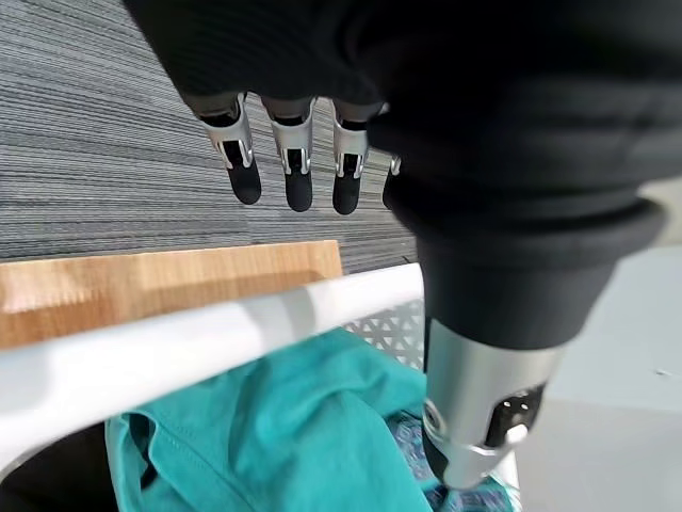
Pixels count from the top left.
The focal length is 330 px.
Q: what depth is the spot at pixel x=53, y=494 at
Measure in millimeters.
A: Approx. 103 millimeters
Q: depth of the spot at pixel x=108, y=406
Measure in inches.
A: Approx. 4.2 inches
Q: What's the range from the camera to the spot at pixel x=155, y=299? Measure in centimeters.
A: Approx. 13.9 centimeters
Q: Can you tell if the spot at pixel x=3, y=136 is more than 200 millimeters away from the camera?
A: Yes
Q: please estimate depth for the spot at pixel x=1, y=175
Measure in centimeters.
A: Approx. 39.6 centimeters
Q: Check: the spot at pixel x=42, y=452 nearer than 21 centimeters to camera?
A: Yes
